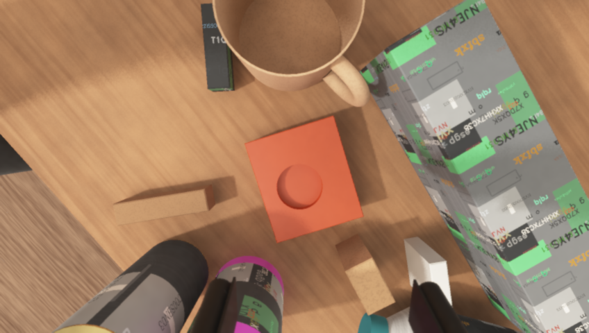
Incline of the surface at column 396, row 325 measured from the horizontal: 73°
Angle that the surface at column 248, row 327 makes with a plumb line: 1°
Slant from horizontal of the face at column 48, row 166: 0°
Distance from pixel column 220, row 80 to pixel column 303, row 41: 69 mm
